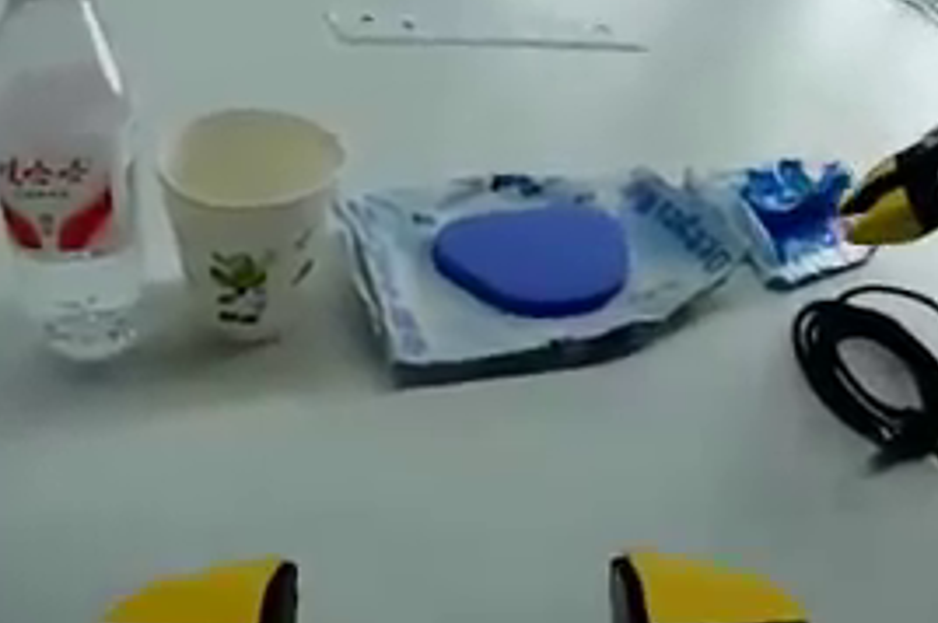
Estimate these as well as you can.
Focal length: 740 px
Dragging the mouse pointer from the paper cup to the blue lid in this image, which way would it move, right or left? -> right
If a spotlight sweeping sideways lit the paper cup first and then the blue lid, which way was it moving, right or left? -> right
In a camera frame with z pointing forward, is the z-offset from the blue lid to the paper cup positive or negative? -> negative
